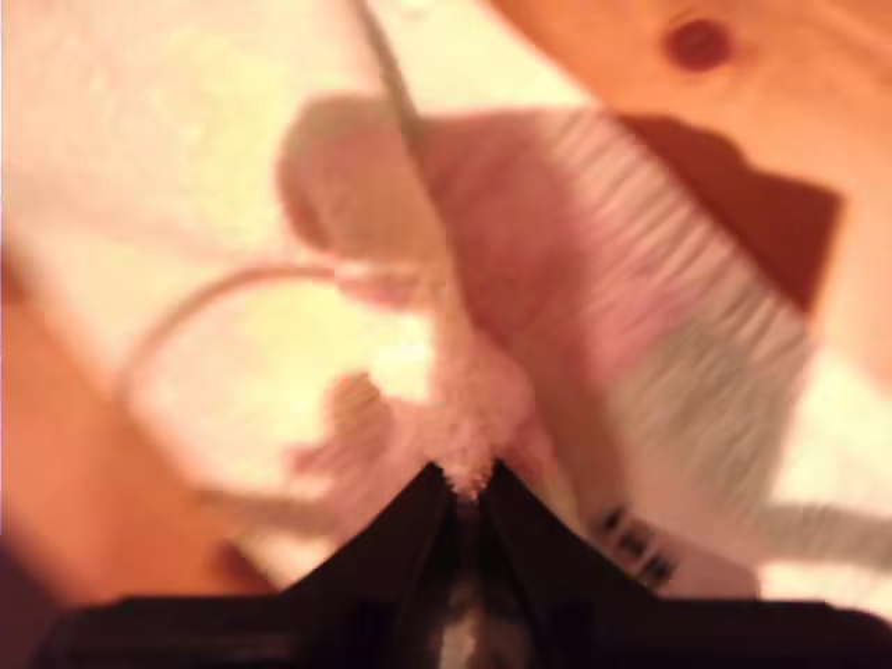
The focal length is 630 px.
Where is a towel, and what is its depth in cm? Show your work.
Position in the image: (342, 236)
Edges: (34, 276), (798, 313)
Span in pixels = √((798 − 34)² + (313 − 276)²) = 765 px
True span ≈ 21.3 cm
Depth = focal length × true span / span in pixels = 630 × 21.3 / 765 = 17.5 cm
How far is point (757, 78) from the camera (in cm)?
14.3
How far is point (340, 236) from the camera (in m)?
0.165
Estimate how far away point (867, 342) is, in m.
0.137
